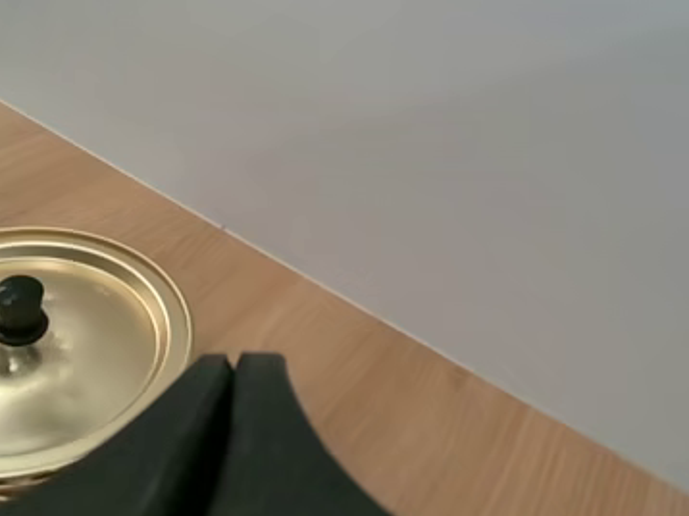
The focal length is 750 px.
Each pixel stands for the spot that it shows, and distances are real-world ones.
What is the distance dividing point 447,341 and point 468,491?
10.7 centimetres

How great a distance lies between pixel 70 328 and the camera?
0.375m

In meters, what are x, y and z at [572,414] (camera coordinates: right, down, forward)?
(0.145, 0.099, 0.488)

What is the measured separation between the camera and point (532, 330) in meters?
0.473

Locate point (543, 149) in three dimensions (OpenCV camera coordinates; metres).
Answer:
(0.110, -0.060, 0.411)

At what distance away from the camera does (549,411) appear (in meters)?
0.496

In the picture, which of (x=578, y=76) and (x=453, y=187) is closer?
(x=578, y=76)

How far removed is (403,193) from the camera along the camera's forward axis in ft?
1.557

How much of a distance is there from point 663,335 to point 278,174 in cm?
26.6

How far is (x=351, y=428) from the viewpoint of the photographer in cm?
45.8

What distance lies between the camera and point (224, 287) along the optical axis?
0.532 metres

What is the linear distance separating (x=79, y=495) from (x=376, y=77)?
1.307ft

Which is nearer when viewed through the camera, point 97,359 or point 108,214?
point 97,359

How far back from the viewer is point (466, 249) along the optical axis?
470 millimetres

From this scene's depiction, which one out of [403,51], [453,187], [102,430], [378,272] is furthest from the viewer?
[378,272]

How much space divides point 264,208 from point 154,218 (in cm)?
9.3

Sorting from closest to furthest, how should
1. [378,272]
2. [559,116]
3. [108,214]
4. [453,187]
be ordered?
1. [559,116]
2. [453,187]
3. [378,272]
4. [108,214]

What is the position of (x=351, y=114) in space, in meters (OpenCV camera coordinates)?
(0.004, -0.091, 0.466)

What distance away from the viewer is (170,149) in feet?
1.872

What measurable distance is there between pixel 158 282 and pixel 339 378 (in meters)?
0.139

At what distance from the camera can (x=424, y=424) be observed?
1.547ft

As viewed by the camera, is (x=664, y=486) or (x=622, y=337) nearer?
(x=622, y=337)

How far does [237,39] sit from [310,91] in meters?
0.064
